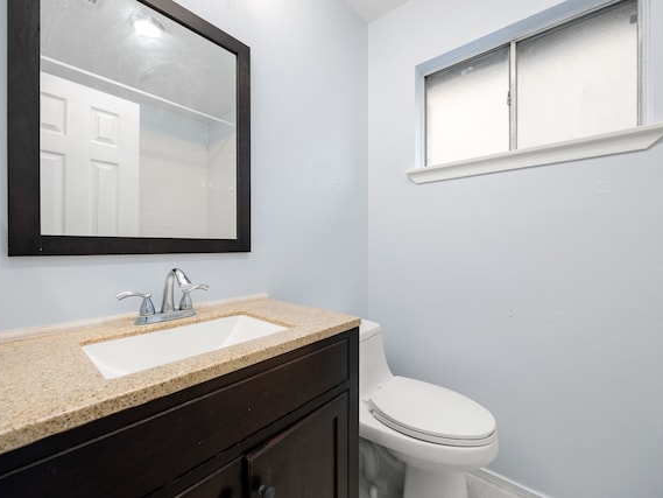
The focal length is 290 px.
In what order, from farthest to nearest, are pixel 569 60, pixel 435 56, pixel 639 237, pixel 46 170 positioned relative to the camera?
pixel 435 56 → pixel 569 60 → pixel 639 237 → pixel 46 170

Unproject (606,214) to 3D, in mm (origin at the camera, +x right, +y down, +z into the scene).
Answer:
(1039, -132, 1064)

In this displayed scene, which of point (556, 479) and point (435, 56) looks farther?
point (435, 56)

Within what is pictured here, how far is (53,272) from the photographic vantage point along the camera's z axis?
0.78 meters

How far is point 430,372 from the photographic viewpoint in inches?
60.2

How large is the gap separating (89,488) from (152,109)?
0.99 metres

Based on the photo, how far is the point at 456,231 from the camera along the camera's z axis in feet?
4.70

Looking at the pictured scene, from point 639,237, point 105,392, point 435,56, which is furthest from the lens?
point 435,56

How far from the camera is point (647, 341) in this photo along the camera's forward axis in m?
1.00

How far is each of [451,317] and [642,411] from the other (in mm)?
712

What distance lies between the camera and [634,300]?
1020 millimetres

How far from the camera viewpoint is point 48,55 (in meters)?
0.78

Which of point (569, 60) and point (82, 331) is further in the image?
point (569, 60)

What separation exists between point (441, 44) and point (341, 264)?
1.24 meters

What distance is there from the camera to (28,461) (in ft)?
1.24

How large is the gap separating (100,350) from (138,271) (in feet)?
0.84

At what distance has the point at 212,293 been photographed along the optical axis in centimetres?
108

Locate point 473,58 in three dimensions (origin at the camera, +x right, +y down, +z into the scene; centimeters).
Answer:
(74, -99, 149)

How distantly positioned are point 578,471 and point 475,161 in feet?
4.40

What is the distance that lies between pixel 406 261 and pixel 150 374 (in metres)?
1.34

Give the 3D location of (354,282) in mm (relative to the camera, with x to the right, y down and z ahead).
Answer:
(141, 198, 1701)

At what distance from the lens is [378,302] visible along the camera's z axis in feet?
5.73

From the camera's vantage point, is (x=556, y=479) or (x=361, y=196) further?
(x=361, y=196)
